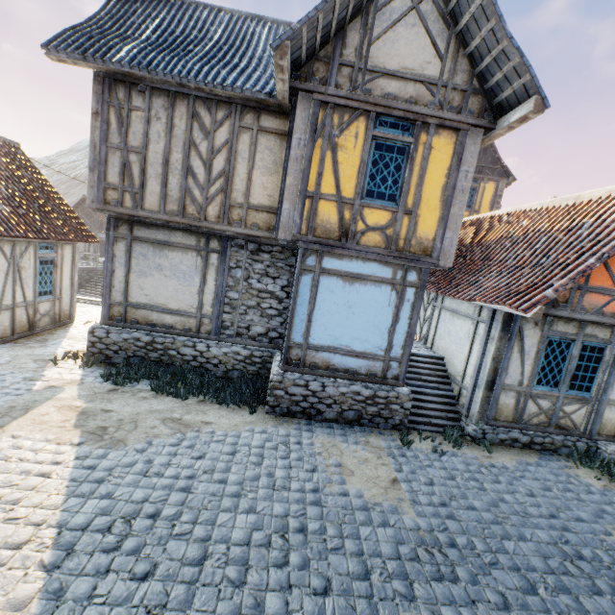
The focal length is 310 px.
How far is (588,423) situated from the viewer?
25.0 feet

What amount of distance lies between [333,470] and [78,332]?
9755 millimetres

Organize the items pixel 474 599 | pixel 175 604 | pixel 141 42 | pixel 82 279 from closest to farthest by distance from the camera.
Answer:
pixel 175 604 < pixel 474 599 < pixel 141 42 < pixel 82 279

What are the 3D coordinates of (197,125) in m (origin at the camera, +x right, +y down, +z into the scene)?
(-2.56, -4.24, 7.16)

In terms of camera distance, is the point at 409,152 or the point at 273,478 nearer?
the point at 273,478

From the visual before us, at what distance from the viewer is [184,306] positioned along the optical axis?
332 inches

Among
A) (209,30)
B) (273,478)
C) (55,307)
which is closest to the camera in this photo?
(273,478)

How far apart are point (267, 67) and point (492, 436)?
10.6 meters

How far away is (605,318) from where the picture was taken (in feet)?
21.6

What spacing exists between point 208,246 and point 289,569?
22.8 feet

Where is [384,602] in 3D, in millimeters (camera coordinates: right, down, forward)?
(878, 3352, 3488)

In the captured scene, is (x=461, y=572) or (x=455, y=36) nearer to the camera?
(x=461, y=572)

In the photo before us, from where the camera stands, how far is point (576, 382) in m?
7.46

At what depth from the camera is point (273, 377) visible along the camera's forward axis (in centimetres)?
700

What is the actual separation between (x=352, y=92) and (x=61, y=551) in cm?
853

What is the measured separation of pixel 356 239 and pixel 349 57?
364cm

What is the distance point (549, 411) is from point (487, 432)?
1.68m

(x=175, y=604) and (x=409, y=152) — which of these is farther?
(x=409, y=152)

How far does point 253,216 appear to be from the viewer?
7559 mm

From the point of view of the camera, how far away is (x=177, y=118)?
712cm

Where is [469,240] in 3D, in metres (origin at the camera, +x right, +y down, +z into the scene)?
(5.76, -2.38, 10.94)

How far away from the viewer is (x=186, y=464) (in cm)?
512

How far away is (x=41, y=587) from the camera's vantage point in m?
3.10
